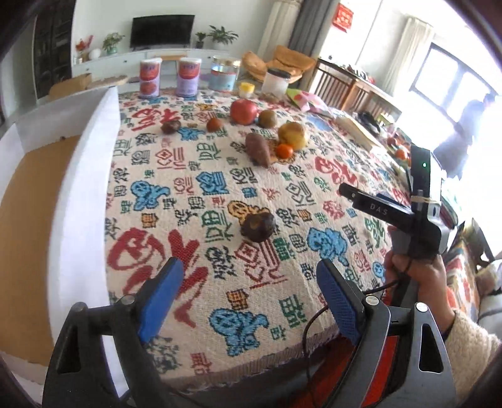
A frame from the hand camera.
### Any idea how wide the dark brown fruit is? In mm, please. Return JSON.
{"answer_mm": 45}

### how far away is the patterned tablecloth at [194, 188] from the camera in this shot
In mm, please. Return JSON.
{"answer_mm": 280}

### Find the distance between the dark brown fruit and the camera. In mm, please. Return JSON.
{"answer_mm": 239}

